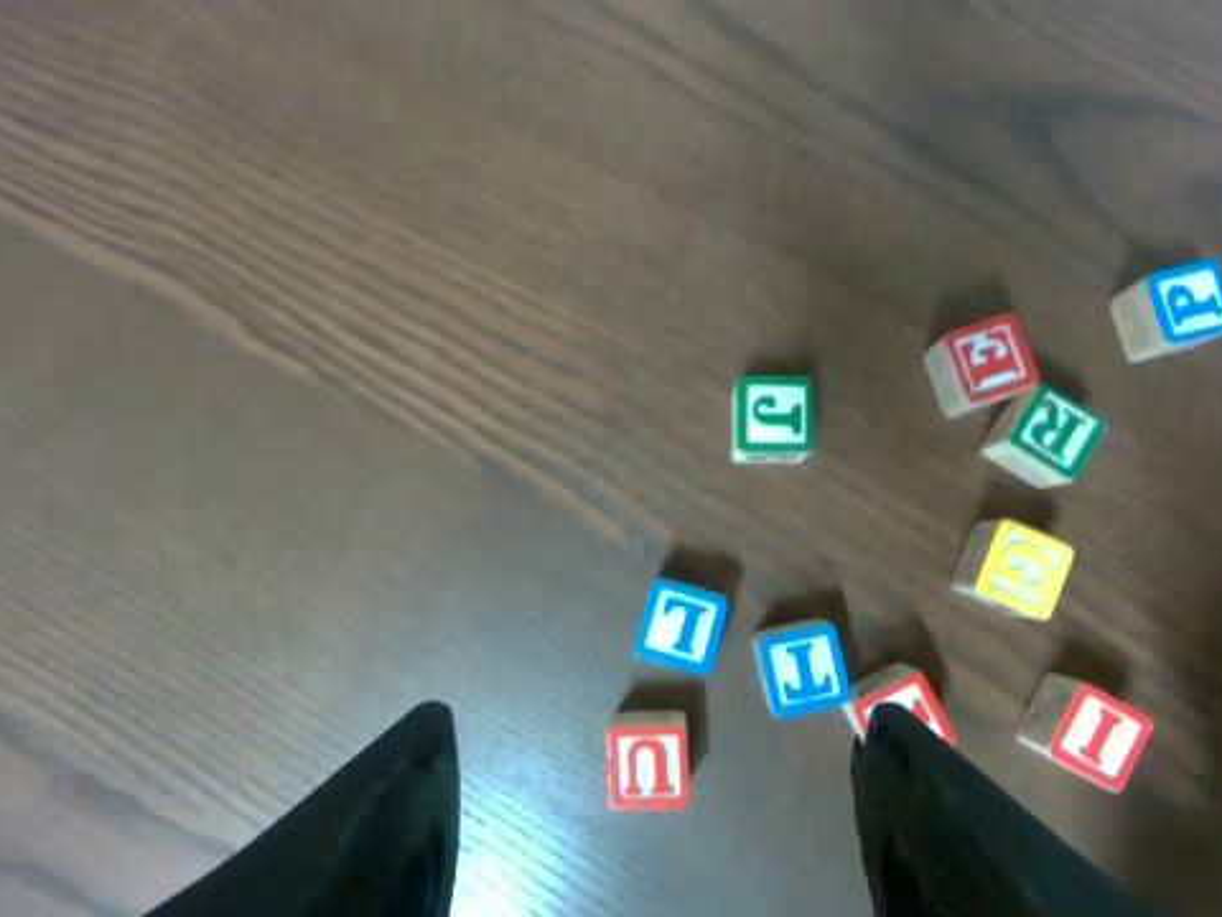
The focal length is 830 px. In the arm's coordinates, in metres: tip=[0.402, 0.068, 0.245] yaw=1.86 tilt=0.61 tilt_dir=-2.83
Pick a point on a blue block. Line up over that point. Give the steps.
Blue block: pixel (686, 610)
Spot straight below the gripper: (654, 637)
Offset right in the picture ≈ 0.013 m
Offset up in the picture ≈ 0.011 m
Picture right, in the arm's axes = (cos(yaw), sin(yaw)) = (cos(1.86), sin(1.86)) = (-0.285, 0.958)
Picture up, in the arm's axes = (-sin(yaw), cos(yaw)) = (-0.958, -0.285)
Move = offset right * picture right + offset up * picture up = 0.013 * (-0.285, 0.958) + 0.011 * (-0.958, -0.285) = (-0.014, 0.009) m
Goal = tip + move = (0.402, 0.068) + (-0.014, 0.009) = (0.388, 0.077) m
Distance to move = sqrt((-0.014)^2 + 0.009^2) = 0.017 m
Lined up to begin with (within 0.02 m)? 0.017 < 0.02, so yes
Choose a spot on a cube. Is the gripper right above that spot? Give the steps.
Cube: pixel (981, 360)
Spot straight below the gripper: (654, 637)
Offset right in the picture ≈ 0.128 m
Offset up in the picture ≈ 0.108 m
Picture right, in the arm's axes = (cos(yaw), sin(yaw)) = (cos(1.86), sin(1.86)) = (-0.285, 0.958)
Picture up, in the arm's axes = (-sin(yaw), cos(yaw)) = (-0.958, -0.285)
Move = offset right * picture right + offset up * picture up = 0.128 * (-0.285, 0.958) + 0.108 * (-0.958, -0.285) = (-0.140, 0.092) m
Goal = tip + move = (0.402, 0.068) + (-0.140, 0.092) = (0.262, 0.160) m
Distance to move = sqrt((-0.140)^2 + 0.092^2) = 0.168 m
Lined up (within 0.02 m)? 0.168 >= 0.02, so no
